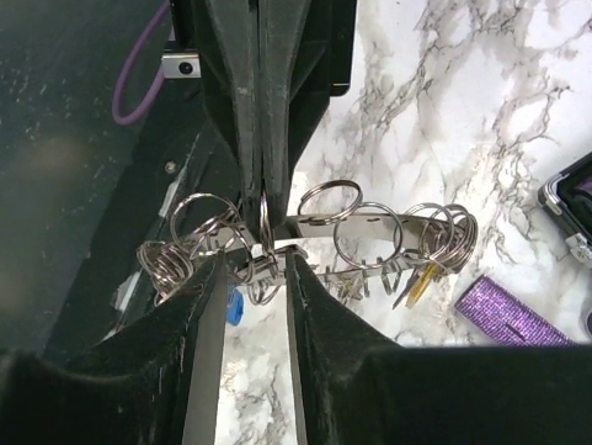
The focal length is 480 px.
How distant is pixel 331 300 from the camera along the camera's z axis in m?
0.11

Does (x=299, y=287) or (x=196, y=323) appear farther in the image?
(x=299, y=287)

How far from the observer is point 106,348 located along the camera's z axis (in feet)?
0.26

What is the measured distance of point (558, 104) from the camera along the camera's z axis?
439mm

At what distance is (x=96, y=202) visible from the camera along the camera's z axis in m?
0.48

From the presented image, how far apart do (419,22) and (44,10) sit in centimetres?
42.8

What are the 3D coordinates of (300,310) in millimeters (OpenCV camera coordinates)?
(1, 18, 102)

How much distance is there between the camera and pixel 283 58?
144mm

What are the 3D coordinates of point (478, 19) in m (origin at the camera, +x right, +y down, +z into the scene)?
(0.178, -0.198, 0.467)

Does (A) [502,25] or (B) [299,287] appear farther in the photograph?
(A) [502,25]

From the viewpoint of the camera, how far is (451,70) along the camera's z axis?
18.11 inches

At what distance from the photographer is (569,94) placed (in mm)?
440

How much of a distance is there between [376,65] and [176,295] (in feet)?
1.36

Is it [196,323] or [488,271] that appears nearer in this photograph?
[196,323]

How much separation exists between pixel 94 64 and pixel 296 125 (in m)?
0.43

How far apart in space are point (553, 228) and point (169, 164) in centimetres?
35.5

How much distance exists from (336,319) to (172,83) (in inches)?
17.97

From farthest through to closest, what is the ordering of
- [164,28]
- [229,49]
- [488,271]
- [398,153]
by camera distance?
[164,28] → [398,153] → [488,271] → [229,49]

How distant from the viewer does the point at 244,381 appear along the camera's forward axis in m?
0.42

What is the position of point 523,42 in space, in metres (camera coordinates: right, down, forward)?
(0.215, -0.170, 0.456)

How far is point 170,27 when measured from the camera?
1.676 feet

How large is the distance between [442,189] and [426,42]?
0.491 ft

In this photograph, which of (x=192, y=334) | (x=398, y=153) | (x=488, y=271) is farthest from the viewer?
(x=398, y=153)
